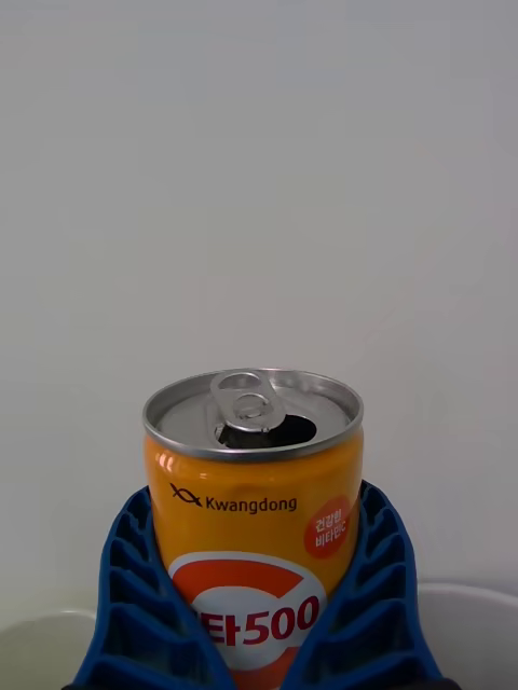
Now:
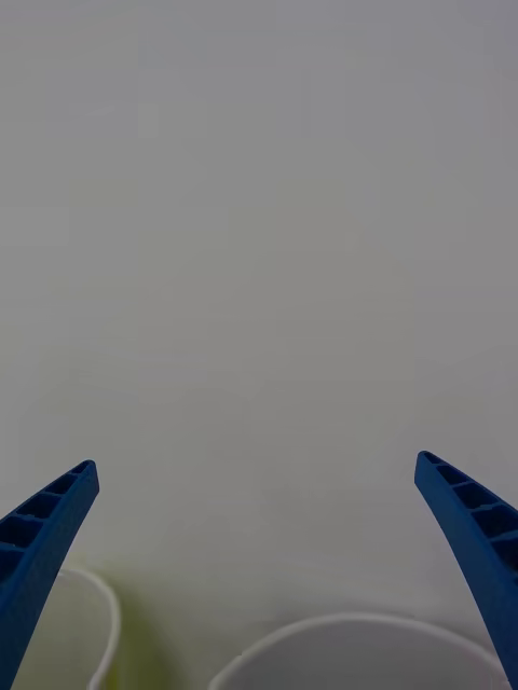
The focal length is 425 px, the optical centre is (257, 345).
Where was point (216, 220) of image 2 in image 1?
[169, 204]
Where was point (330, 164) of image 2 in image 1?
[285, 123]
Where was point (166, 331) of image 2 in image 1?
[135, 334]
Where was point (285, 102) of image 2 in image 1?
[224, 63]
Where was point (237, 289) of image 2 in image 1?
[206, 275]
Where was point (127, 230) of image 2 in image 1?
[71, 230]
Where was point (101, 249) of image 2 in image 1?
[45, 256]
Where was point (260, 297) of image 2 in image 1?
[232, 279]
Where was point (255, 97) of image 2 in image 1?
[190, 61]
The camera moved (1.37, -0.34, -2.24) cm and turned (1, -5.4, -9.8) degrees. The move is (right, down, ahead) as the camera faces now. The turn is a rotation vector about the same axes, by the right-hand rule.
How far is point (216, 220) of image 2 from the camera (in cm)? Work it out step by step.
Same point in image 1: (169, 204)
Lens distortion: small
Without the rotation = (169, 204) rotated by (-1, 5.4, 9.8) degrees = (234, 205)
Parallax in x = 234 - 216 = 18 px
Pixels from centre = 234 - 257 = -23 px
Depth = (focal length * move right - pixels from centre * move ahead) / parallax = (425 * 1.37 - (-23) * (-2.24)) / 18 = (582.25 - 51.52) / 18 = 530.73 / 18 = 29.5 cm
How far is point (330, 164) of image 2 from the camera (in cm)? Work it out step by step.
Same point in image 1: (285, 123)
Lens distortion: small
Without the rotation = (285, 123) rotated by (-1, 5.4, 9.8) degrees = (362, 141)
Parallax in x = 362 - 330 = 32 px
Pixels from centre = 362 - 257 = 105 px
Depth = (focal length * move right - pixels from centre * move ahead) / parallax = (425 * 1.37 - 105 * (-2.24)) / 32 = (582.25 - (-235.2)) / 32 = 817.45 / 32 = 25.5 cm
